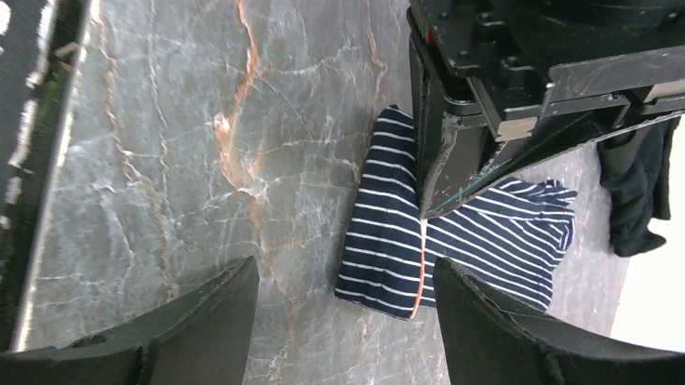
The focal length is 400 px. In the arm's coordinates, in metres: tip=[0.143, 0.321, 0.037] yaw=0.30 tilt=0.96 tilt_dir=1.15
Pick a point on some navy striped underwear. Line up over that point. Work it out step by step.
Navy striped underwear: pixel (506, 234)
Spot straight below the gripper: (299, 248)
Offset right in the image ≈ 0.151 m
Offset up in the image ≈ -0.017 m, after correcting for the viewing angle (in raw pixels, the point is above the landing spot)
Image right, in the arm's axes = (cos(yaw), sin(yaw)) = (cos(0.30), sin(0.30)) = (0.955, 0.296)
Image up, in the arm's axes = (-sin(yaw), cos(yaw)) = (-0.296, 0.955)
Move = offset right * image right + offset up * image up = 0.151 * (0.955, 0.296) + (-0.017) * (-0.296, 0.955) = (0.149, 0.028) m
Target = tip + move = (0.143, 0.321) + (0.149, 0.028) = (0.292, 0.349) m
Distance to move = sqrt(0.149^2 + 0.028^2) = 0.152 m
Lined up before moving (within 0.02 m)? 0.152 >= 0.02, so no
